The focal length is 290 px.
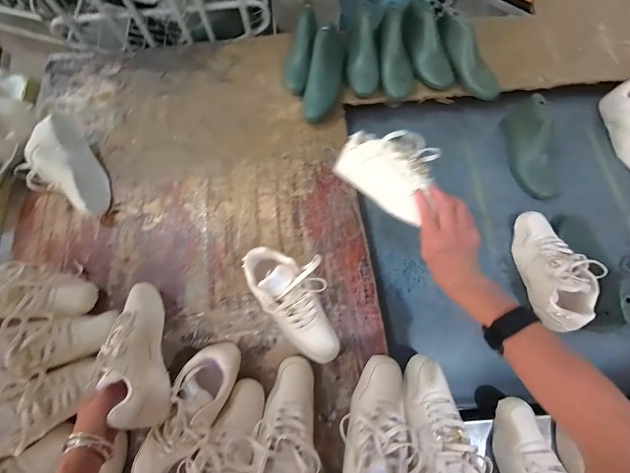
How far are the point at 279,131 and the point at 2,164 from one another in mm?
652

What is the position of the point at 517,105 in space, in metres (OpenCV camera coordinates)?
(0.524, -0.340, 0.749)

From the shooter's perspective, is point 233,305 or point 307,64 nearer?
point 233,305

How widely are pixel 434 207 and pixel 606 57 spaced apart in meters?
0.972

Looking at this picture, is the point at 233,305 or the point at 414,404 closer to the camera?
the point at 414,404

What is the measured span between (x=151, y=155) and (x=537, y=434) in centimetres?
100.2

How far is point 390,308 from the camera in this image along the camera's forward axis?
2.147 ft

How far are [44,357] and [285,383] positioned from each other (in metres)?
0.437

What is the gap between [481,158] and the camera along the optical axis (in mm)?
776

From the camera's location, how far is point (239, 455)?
471mm

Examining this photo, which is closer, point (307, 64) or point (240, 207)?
point (240, 207)

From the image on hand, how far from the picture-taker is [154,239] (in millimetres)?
666

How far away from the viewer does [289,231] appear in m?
0.665

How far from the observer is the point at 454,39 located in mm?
733

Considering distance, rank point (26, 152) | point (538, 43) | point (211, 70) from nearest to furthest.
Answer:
point (26, 152), point (211, 70), point (538, 43)

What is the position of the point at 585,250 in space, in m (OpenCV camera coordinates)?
(0.620, 0.032, 0.662)

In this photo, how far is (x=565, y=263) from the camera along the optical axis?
594 millimetres

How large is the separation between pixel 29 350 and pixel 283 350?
0.446 meters

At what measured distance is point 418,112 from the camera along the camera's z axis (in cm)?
82.5

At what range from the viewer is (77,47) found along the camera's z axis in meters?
0.912

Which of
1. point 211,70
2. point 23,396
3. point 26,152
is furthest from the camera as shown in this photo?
point 211,70

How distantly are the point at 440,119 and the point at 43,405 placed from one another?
1.075 meters

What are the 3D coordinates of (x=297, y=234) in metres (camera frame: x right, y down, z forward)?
(-0.040, -0.004, 0.662)
